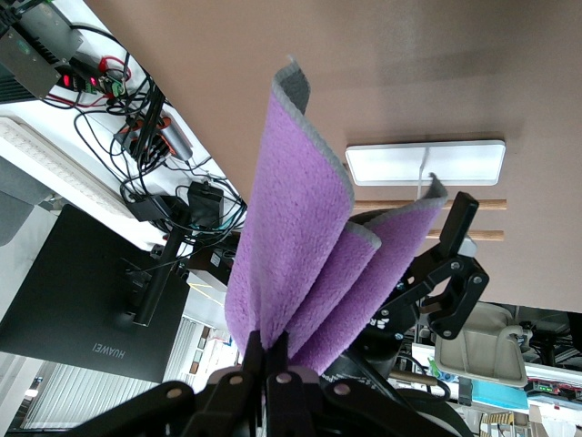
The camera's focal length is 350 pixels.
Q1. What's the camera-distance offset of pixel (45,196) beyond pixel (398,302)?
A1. I'd say 116.0 cm.

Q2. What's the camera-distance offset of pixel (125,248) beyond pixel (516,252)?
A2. I'd say 19.0 cm.

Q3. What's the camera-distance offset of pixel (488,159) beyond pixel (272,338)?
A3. I'd say 38.1 cm.

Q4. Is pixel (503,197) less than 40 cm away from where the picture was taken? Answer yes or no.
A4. no

